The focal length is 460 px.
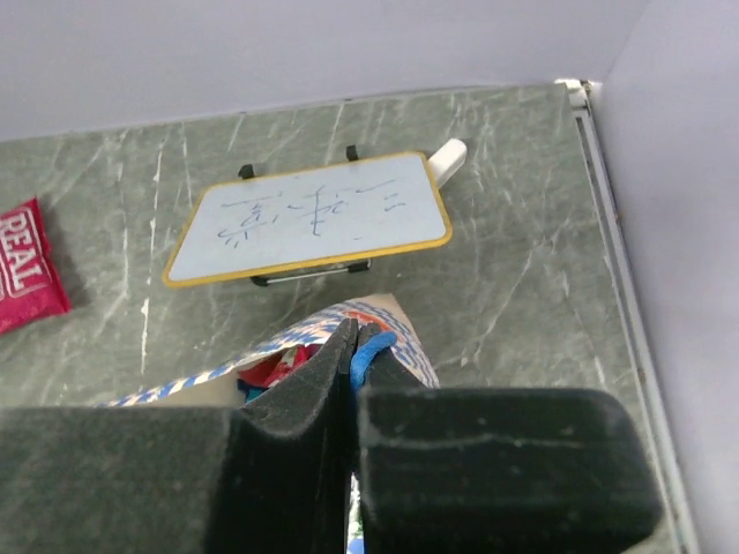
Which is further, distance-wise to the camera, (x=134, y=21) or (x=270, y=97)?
(x=270, y=97)

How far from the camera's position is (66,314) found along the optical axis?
1.958ft

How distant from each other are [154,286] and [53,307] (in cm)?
12.1

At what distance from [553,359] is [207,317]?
433mm

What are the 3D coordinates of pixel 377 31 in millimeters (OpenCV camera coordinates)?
(-1, -298, 556)

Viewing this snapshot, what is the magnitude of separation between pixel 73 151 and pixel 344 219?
0.47m

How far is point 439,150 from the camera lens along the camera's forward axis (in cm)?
63.1

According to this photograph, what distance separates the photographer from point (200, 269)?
0.46 meters

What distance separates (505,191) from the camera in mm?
606

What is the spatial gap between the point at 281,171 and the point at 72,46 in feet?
0.93

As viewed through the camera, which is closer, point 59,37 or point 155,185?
point 59,37

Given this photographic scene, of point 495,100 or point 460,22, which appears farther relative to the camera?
point 495,100

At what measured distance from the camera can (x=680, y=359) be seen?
1.678 ft

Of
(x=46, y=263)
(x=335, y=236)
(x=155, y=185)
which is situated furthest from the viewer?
(x=155, y=185)

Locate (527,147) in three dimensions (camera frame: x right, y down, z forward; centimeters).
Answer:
(20.5, -17.5, 62.4)

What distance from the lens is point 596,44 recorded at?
0.59m

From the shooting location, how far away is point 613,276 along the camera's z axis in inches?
22.16

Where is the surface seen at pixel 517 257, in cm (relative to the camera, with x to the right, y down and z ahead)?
(17.8, -2.0, 57.7)

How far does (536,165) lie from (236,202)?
399mm

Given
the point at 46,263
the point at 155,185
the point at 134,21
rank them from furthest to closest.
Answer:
the point at 155,185 > the point at 46,263 > the point at 134,21

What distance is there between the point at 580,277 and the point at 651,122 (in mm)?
203

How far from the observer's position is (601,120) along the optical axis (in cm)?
65.3

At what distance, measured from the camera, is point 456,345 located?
550 millimetres
